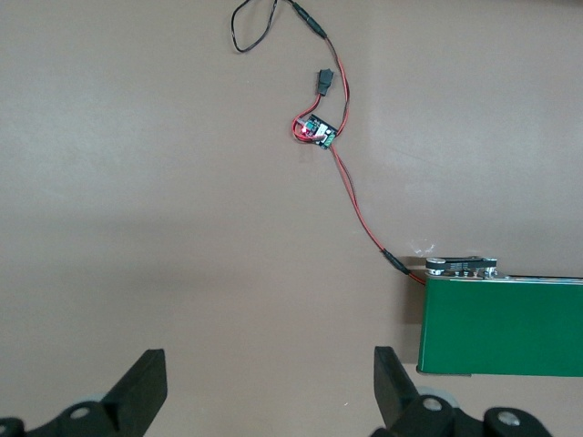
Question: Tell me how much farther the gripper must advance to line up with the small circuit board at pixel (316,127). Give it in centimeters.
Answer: 40 centimeters.

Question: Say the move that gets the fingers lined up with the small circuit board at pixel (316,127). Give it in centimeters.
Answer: Right 4 centimeters and up 17 centimeters.

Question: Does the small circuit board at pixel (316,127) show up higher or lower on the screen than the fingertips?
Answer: Higher.

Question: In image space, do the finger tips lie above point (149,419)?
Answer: Yes.

